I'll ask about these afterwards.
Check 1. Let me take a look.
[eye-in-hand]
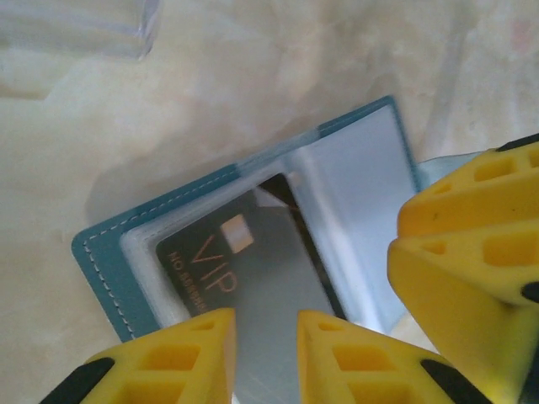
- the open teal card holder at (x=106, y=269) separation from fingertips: 0.049 meters
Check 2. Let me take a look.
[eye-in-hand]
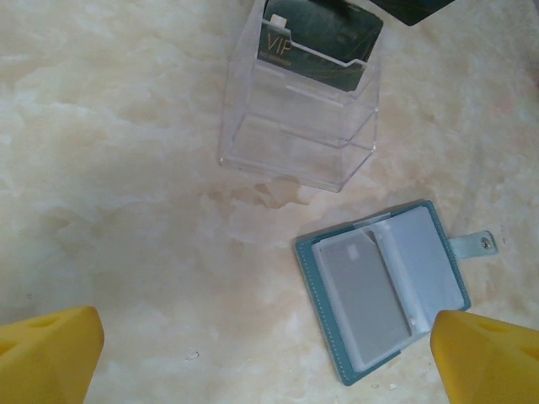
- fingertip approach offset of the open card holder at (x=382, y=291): 0.130 meters
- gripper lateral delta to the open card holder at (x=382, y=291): right by 0.089 meters
